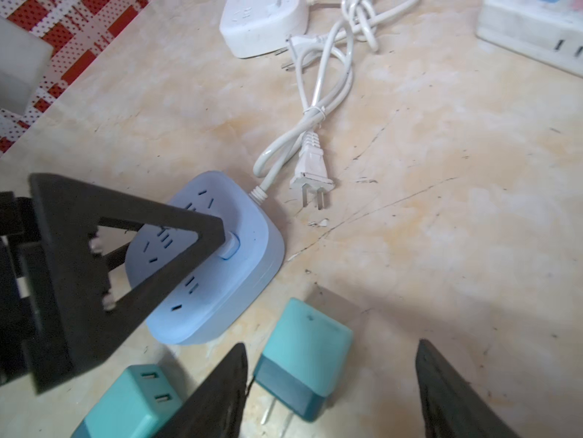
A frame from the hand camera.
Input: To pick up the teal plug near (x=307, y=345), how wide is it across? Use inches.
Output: around 1.7 in
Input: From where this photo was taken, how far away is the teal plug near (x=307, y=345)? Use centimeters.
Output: around 13.2 cm
